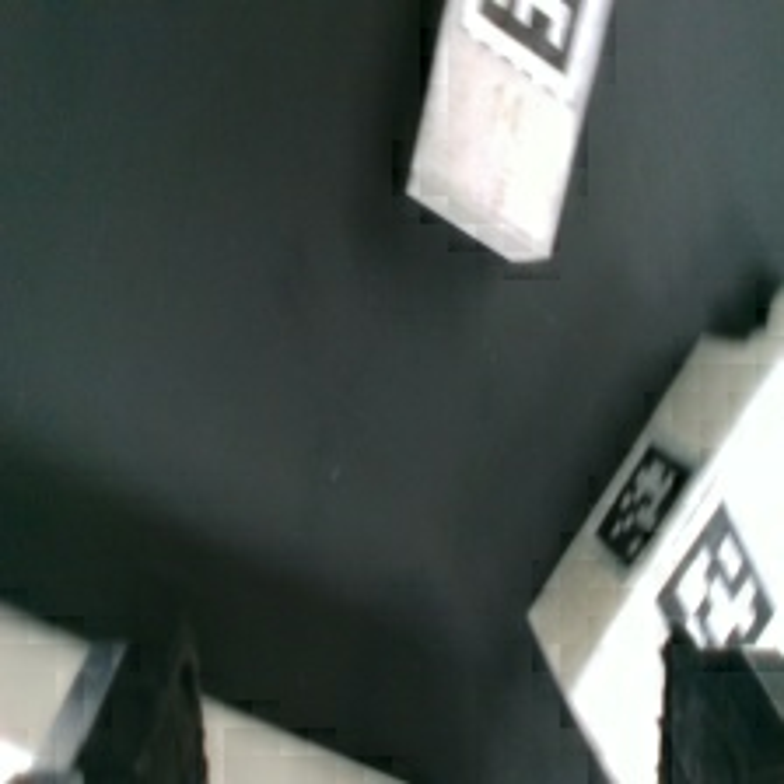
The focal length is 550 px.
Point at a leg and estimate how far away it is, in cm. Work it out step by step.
Location: (491, 134)
Opposite edges: (425, 97), (578, 135)
Size in the image = sqrt((578 - 425)^2 + (135 - 97)^2) = 158 px
Physical size ≈ 3.2 cm
Distance = focal length * physical size / size in the image = 550 * 3.2 / 158 = 11.1 cm
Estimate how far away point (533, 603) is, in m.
0.148
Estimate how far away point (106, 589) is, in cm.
14.6
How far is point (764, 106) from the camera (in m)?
0.145
